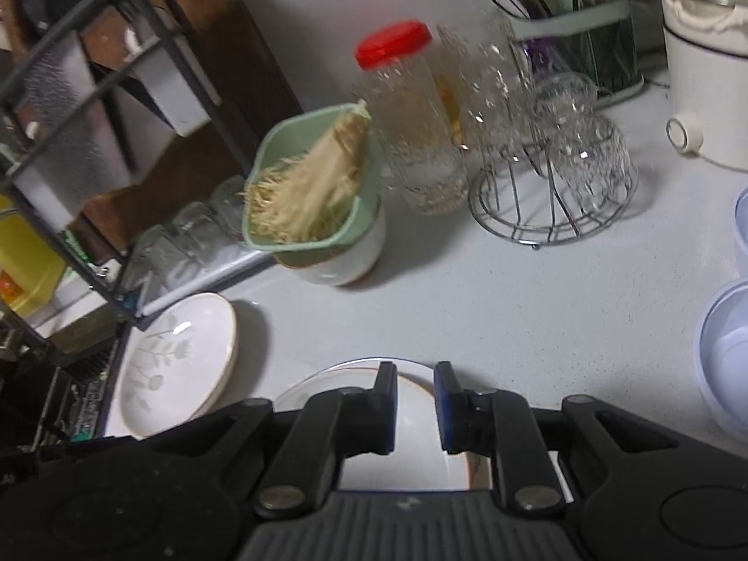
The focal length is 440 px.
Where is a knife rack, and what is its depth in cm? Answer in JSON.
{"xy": [131, 5], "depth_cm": 29.3}
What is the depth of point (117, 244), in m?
0.536
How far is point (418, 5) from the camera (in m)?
0.476
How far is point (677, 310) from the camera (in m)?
0.288
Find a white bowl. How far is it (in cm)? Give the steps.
Position in the image: (340, 266)
Edges: (298, 276), (386, 231)
Apparent size = √((386 − 298)² + (276 − 231)²) = 99 px
Actual size ≈ 9.1 cm
Distance from the camera = focal length × actual size ÷ apparent size = 440 × 9.1 ÷ 99 = 40.4 cm
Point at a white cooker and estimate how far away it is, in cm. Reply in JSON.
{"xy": [738, 26], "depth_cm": 23.8}
